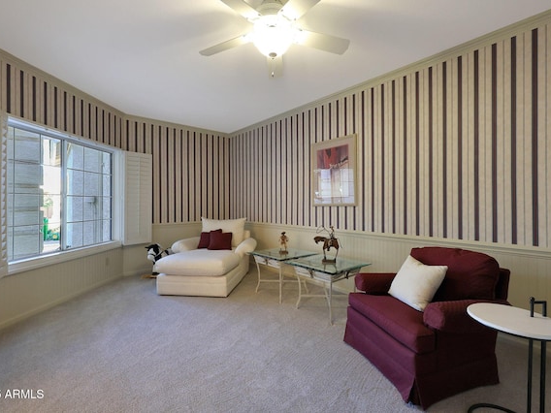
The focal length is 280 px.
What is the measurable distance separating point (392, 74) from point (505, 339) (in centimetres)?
289

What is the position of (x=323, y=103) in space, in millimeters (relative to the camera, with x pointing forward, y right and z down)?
(3948, 692, -1478)

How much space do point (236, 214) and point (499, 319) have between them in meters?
4.79

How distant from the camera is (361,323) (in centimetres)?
223

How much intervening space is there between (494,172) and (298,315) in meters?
2.36

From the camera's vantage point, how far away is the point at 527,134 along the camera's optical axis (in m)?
2.25

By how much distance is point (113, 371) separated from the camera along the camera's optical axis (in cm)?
207

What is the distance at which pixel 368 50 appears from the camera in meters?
2.65

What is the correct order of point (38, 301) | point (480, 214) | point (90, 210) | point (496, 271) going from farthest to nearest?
point (90, 210)
point (38, 301)
point (480, 214)
point (496, 271)

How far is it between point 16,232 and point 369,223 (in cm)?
401

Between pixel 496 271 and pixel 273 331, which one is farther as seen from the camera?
pixel 273 331

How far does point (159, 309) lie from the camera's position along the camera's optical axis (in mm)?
3239

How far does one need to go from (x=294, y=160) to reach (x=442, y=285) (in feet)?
9.45

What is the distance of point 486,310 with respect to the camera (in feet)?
5.07

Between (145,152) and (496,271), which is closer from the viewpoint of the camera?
(496,271)

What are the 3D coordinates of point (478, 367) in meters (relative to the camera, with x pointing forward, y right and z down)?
(1.81, 1.36, 1.08)

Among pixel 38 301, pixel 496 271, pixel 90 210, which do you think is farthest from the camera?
pixel 90 210

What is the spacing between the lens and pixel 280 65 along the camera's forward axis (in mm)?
2375

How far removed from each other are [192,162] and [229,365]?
403 centimetres

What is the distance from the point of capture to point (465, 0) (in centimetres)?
198

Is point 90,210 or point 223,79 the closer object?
point 223,79

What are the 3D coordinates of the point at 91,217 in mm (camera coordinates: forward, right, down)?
(4177, -2701, 165)

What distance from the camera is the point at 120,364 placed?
216 centimetres
